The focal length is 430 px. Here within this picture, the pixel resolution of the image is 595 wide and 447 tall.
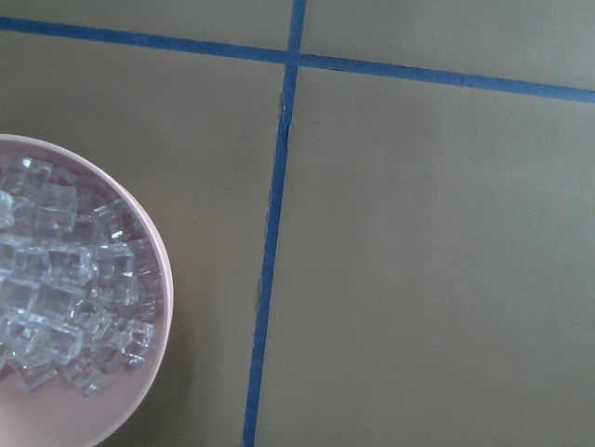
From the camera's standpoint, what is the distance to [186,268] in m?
0.351

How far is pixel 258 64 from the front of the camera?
0.344m

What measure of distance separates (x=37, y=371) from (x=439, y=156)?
343mm

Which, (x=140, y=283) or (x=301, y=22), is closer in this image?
(x=140, y=283)

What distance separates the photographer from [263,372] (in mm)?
355

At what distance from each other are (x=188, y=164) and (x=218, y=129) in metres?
0.037

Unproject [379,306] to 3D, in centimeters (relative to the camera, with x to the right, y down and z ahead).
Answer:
(6.7, 7.0, 35.6)

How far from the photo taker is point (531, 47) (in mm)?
348

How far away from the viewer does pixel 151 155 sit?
1.132 ft

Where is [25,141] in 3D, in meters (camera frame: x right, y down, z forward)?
(-0.157, -0.047, 0.247)

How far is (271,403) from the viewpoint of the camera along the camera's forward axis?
1.170ft

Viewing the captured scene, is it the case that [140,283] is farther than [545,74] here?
No

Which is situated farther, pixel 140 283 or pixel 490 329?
pixel 490 329

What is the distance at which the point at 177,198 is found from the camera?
34.7 cm

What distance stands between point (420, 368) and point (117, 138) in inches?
12.24

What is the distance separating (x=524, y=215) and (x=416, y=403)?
0.180 m

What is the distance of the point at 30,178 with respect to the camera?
280 mm

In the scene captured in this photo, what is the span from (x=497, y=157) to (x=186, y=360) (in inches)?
11.99

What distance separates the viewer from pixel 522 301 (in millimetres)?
359

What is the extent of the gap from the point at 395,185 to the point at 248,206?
121 mm

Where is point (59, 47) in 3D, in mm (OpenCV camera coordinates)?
(-190, -139, 340)
